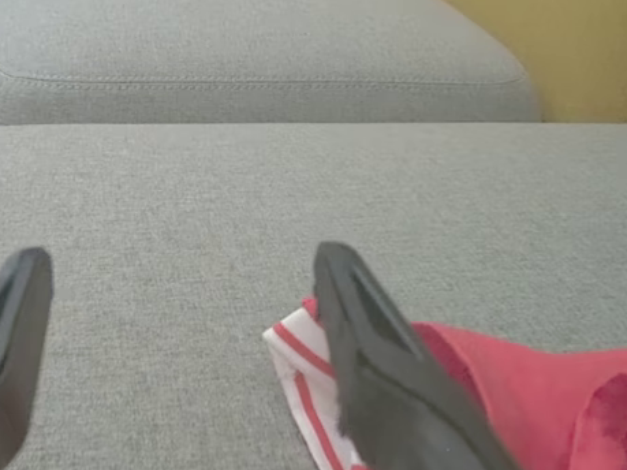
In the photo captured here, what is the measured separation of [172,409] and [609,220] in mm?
250

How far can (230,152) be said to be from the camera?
1.256ft

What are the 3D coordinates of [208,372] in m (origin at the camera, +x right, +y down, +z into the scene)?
(-0.037, 0.048, 0.233)

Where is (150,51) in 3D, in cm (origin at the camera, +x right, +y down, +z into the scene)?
(-14.2, -16.2, 56.7)

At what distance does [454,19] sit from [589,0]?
0.421 ft

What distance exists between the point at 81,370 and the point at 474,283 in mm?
167

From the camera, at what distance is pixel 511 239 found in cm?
33.3

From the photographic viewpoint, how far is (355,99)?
615 millimetres

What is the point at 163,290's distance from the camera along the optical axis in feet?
0.862

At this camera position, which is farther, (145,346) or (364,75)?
(364,75)

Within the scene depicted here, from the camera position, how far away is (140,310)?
0.251 m

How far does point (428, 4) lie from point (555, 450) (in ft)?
2.215

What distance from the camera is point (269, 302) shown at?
267 mm

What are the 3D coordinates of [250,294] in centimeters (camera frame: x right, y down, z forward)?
(-2.5, 2.4, 26.9)

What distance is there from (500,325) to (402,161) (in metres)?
0.143

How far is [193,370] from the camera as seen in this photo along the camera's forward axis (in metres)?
0.232

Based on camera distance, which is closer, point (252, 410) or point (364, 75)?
point (252, 410)

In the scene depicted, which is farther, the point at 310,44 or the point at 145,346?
the point at 310,44

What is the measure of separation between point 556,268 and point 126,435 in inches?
8.05

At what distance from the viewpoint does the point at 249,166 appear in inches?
14.42

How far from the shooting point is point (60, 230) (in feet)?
0.935
